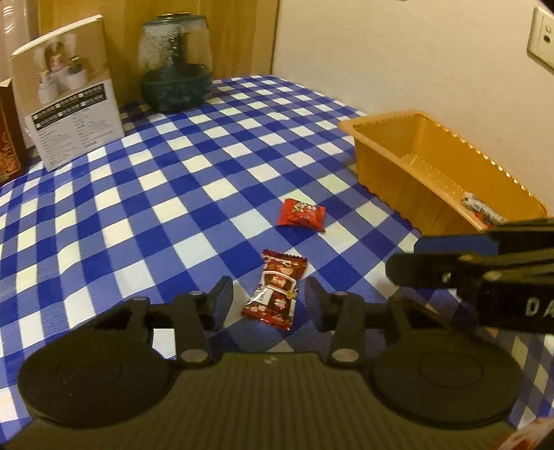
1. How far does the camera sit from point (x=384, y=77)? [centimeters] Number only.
37.9
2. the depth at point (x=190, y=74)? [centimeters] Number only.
34.5
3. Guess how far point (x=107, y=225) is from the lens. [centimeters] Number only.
20.7
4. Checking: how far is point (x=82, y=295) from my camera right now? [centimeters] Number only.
15.6
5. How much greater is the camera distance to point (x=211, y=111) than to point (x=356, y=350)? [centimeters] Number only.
32.3
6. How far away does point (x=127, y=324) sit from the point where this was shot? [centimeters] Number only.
7.0
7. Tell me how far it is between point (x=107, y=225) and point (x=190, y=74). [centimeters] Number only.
27.1
